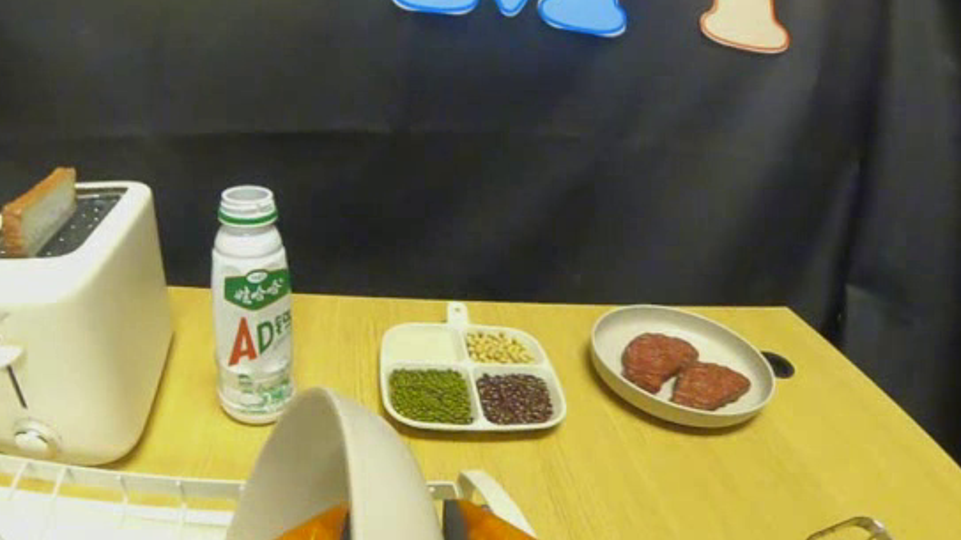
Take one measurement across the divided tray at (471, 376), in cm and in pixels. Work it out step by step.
Real size ~ 16.4 cm
Opposite edges: (377, 366), (554, 370)
Apparent size = sqrt((554 - 377)**2 + (370 - 366)**2) = 177 px
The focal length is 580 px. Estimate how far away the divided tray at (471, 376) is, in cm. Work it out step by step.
Depth = focal length * real size / apparent size = 580 * 16.4 / 177 = 53.7 cm
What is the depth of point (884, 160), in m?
0.752
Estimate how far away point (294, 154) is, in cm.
69.6
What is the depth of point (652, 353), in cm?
55.7
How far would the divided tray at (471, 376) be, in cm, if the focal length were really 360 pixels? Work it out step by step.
Depth = focal length * real size / apparent size = 360 * 16.4 / 177 = 33.4 cm
